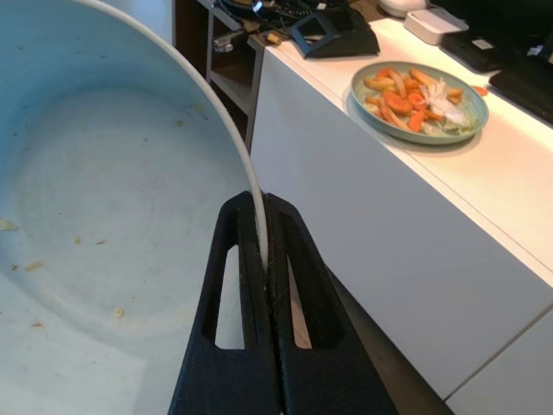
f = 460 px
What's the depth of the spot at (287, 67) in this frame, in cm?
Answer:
77.1 cm
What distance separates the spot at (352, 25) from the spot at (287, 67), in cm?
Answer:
14.7 cm
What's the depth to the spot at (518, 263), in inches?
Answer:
21.6 in
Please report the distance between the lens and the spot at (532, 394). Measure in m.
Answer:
0.591 m
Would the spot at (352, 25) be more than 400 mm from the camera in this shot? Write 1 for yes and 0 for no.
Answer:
1
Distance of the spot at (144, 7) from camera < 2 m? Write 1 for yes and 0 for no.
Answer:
1
